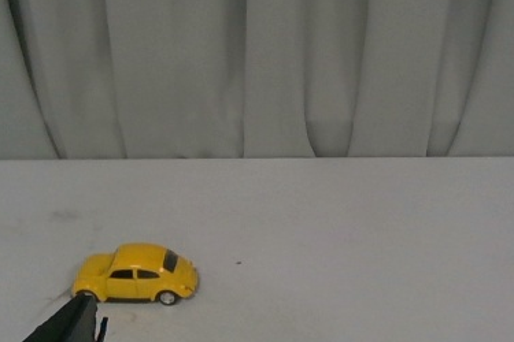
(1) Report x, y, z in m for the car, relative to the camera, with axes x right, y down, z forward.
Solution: -0.086, 0.077, 0.434
